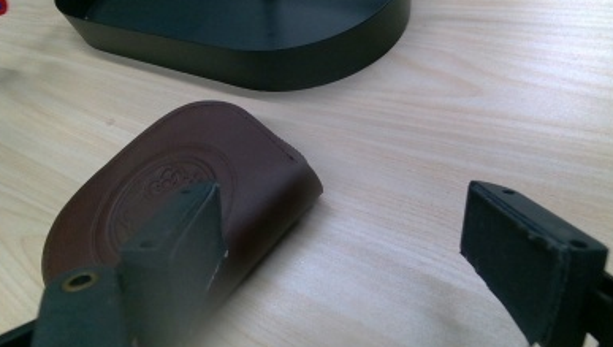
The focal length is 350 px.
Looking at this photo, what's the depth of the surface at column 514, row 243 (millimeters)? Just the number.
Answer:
73
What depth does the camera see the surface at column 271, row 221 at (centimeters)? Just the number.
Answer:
13.8
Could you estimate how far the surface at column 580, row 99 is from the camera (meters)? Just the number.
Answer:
0.165
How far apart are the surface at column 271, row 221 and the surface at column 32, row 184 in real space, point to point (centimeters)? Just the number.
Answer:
16.1
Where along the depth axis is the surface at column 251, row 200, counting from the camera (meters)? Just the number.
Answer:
0.137
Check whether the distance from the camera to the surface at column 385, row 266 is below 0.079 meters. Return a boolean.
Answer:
False
